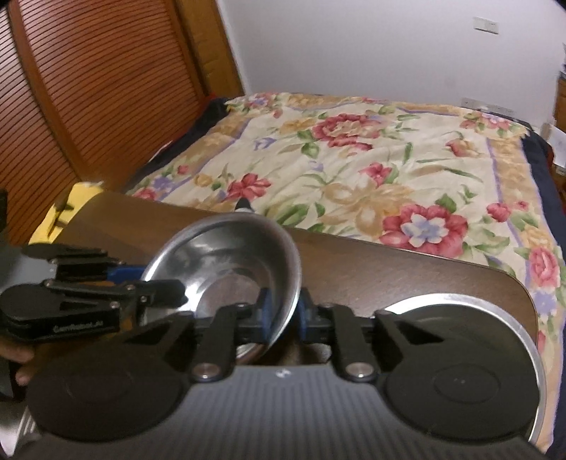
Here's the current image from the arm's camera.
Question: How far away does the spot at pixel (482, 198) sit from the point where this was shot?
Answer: 525 mm

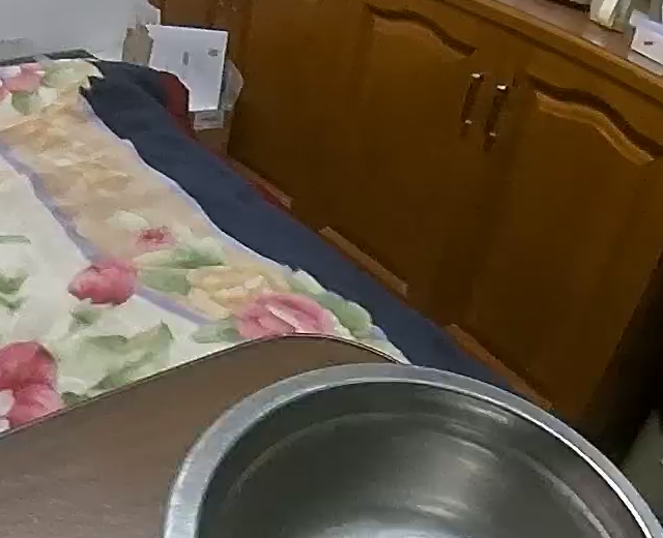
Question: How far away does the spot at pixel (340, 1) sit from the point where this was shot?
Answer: 1453 mm

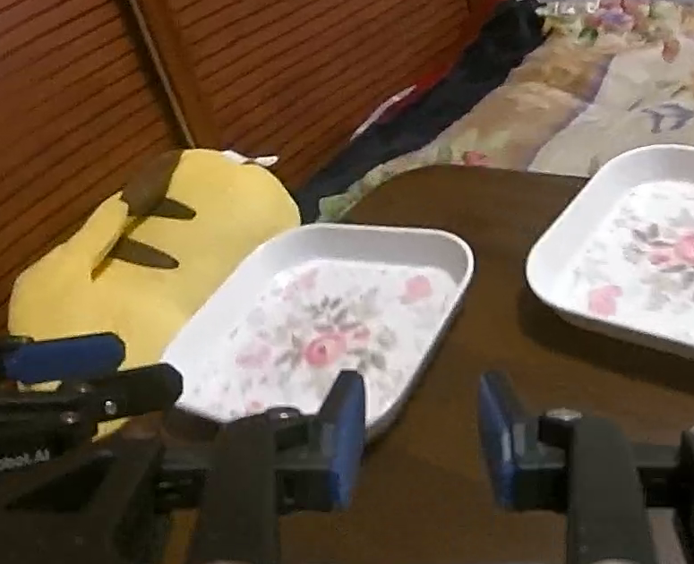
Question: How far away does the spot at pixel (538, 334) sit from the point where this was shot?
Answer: 289 mm

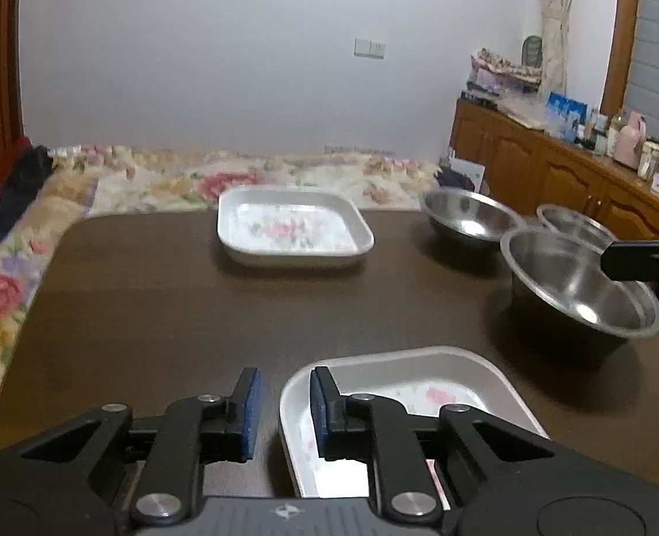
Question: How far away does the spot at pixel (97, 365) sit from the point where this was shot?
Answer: 242 mm

